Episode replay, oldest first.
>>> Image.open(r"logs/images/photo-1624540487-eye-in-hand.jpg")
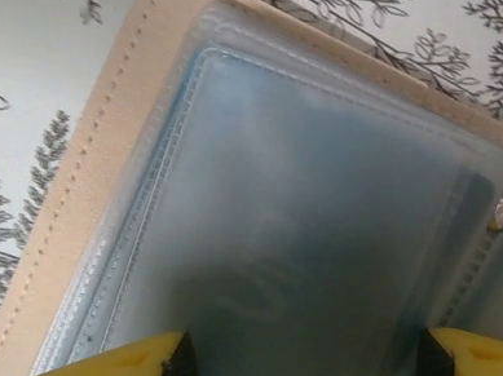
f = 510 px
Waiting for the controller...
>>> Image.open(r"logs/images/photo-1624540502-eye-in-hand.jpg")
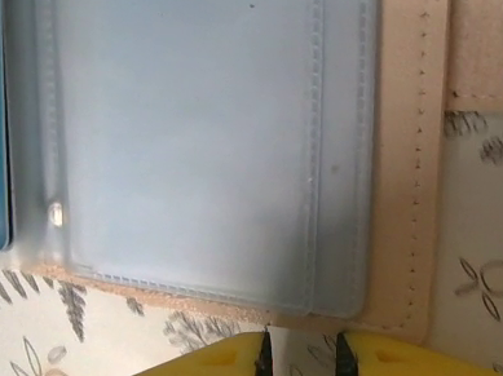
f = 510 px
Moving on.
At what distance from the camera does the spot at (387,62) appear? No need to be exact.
0.08 m.

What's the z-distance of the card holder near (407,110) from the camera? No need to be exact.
0.08 m.

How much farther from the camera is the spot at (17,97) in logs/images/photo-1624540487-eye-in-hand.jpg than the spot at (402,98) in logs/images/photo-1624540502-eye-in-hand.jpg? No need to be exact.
0.03 m.

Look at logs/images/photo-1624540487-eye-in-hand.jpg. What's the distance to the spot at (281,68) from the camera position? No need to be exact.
0.09 m.

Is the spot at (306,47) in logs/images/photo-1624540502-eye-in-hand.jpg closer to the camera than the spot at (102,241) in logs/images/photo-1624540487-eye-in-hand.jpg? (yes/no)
Yes.

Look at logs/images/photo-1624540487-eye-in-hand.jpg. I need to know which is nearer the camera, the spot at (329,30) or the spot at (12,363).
The spot at (329,30).

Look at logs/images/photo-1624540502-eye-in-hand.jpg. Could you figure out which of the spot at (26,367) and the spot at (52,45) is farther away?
The spot at (26,367).

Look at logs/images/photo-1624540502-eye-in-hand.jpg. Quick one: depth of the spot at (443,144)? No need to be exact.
0.08 m.

